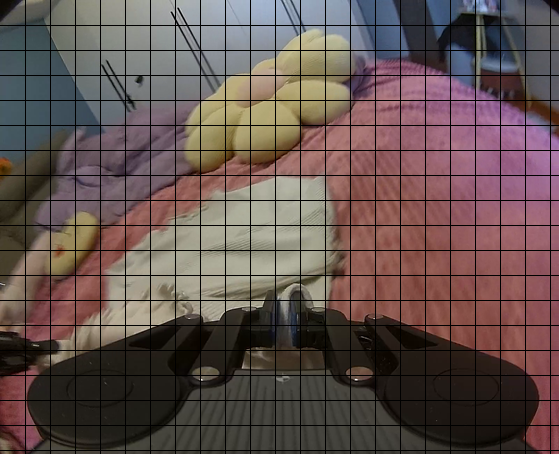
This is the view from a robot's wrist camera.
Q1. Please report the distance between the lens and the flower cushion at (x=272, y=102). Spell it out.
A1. fifty-seven centimetres

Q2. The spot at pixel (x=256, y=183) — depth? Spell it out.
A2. forty-seven centimetres

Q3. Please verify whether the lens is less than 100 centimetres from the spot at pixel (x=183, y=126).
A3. yes

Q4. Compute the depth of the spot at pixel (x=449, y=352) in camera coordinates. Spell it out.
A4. six centimetres

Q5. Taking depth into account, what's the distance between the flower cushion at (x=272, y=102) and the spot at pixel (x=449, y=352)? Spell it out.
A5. sixty-two centimetres

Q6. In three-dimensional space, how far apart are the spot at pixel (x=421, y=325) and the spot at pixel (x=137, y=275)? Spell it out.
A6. forty-two centimetres

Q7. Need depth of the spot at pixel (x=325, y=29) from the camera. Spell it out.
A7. one hundred fifty centimetres

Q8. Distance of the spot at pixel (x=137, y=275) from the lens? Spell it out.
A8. forty centimetres

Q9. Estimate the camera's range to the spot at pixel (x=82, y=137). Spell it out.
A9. one hundred five centimetres

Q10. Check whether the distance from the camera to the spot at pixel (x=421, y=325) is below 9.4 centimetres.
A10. no

